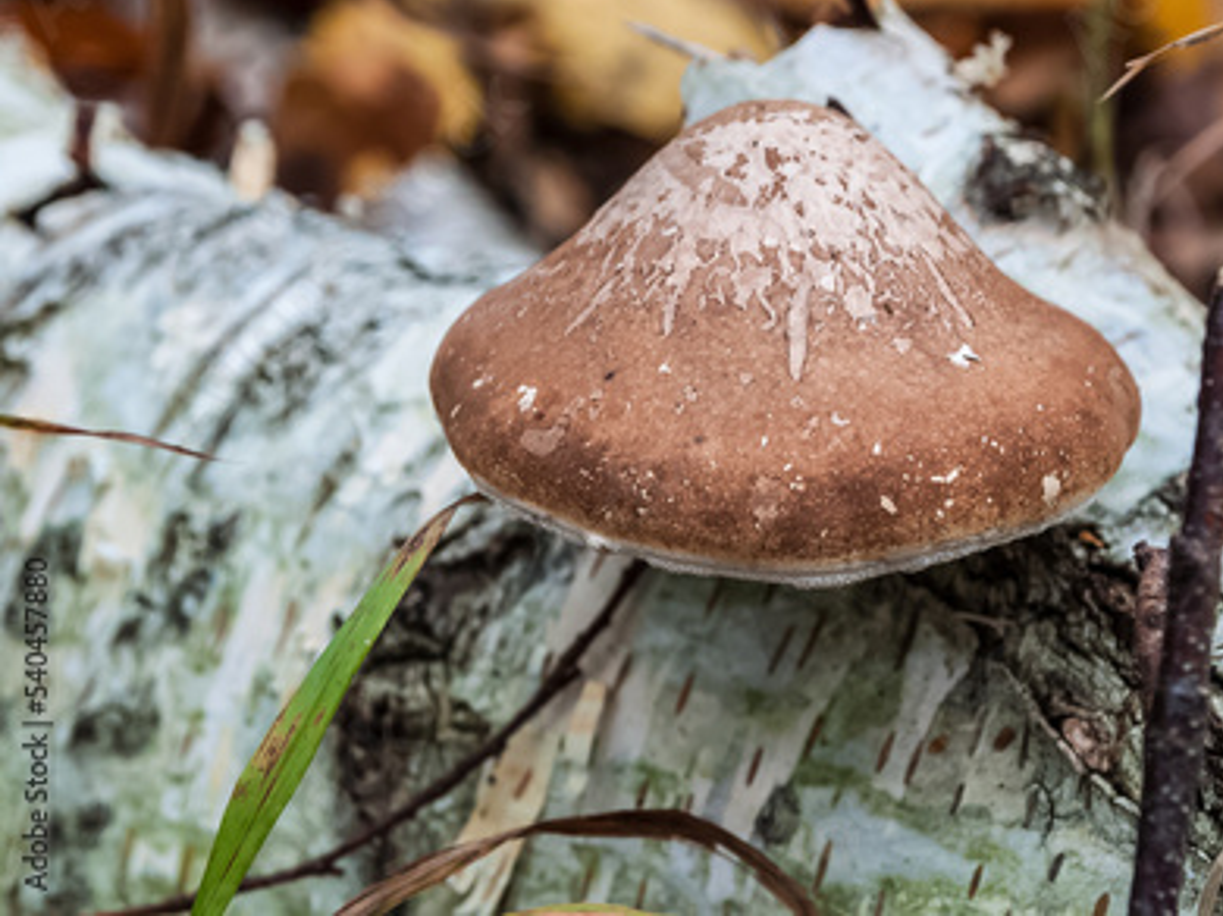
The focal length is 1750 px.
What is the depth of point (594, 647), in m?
0.137
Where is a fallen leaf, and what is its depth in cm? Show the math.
Pixel: (368, 98)
Edge pixels: (280, 170), (446, 36)
Size in pixels = √((446 − 280)² + (170 − 36)²) = 213 px
Physical size ≈ 3.6 cm
Distance = focal length × physical size / size in pixels = 1750 × 3.6 / 213 = 29.6 cm
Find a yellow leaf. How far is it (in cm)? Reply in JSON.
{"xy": [587, 14], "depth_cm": 29.1}
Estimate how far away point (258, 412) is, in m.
0.158
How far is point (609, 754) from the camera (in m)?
0.135
